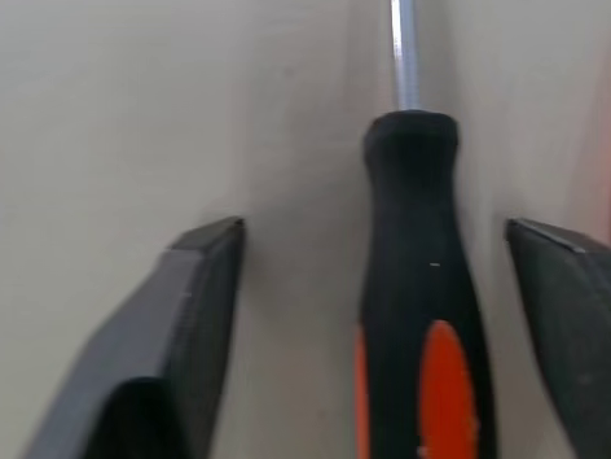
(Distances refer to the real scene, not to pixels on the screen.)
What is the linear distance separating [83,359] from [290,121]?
0.06 metres

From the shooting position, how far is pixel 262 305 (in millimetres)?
101

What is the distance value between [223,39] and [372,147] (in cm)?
4.1

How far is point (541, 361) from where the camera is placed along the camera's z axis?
8.8cm

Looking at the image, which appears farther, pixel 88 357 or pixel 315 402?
pixel 315 402

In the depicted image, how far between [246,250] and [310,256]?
0.01 m

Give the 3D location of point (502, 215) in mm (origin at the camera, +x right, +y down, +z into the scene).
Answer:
(40, -3, 101)

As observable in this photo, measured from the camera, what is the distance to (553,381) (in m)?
0.08

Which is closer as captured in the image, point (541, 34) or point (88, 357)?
point (88, 357)

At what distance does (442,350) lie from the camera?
3.26 inches

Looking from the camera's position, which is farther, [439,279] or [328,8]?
[328,8]

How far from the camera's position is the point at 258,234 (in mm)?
103

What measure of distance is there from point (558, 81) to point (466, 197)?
0.110 feet

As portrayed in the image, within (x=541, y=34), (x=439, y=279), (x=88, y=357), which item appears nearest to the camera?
(x=88, y=357)

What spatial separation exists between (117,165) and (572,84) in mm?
97

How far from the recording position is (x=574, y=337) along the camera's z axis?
7.5cm

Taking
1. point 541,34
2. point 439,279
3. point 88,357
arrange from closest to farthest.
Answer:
point 88,357
point 439,279
point 541,34

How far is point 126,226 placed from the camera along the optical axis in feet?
0.34

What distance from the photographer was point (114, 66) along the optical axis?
109 millimetres

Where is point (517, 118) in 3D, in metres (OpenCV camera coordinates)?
(0.044, -0.023, 0.104)

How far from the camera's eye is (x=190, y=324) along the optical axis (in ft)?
0.22

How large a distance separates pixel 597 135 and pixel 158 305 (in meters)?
0.09

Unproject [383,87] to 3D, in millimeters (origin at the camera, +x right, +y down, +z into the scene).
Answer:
(17, -30, 106)
